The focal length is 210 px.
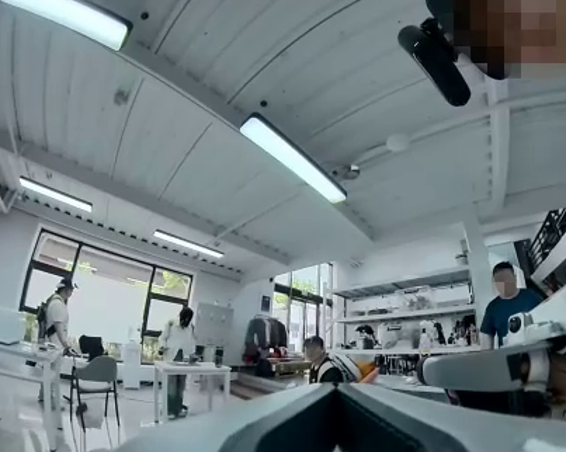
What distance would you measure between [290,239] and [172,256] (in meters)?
2.81

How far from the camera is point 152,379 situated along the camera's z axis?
11.430ft

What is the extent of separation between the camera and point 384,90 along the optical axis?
1.50 metres

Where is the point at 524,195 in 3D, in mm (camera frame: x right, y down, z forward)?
(3056, -633, 1744)

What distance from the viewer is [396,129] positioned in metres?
1.76

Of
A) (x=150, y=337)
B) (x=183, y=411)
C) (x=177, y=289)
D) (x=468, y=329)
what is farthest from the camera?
(x=177, y=289)

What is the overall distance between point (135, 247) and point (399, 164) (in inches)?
196.39

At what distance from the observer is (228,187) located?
111.62 inches

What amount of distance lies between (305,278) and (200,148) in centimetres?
499.4

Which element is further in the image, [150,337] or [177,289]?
[177,289]

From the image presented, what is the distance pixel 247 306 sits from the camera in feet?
18.40

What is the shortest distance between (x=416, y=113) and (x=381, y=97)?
13.60 inches

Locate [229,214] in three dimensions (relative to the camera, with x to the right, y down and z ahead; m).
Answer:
(-0.819, -0.194, 3.382)

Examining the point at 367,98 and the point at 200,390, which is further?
the point at 200,390

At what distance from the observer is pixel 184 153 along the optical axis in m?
2.37

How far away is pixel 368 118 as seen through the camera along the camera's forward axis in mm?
1747

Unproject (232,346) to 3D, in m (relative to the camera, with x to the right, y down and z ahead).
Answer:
(-1.397, 2.934, 4.859)

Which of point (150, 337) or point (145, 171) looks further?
point (150, 337)

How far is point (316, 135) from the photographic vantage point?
2006mm

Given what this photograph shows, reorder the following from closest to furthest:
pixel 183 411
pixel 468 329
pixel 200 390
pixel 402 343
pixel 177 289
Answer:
pixel 468 329 < pixel 402 343 < pixel 183 411 < pixel 200 390 < pixel 177 289

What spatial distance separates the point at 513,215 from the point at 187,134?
153.85 inches

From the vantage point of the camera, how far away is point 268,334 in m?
5.28

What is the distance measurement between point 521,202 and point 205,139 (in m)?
3.84
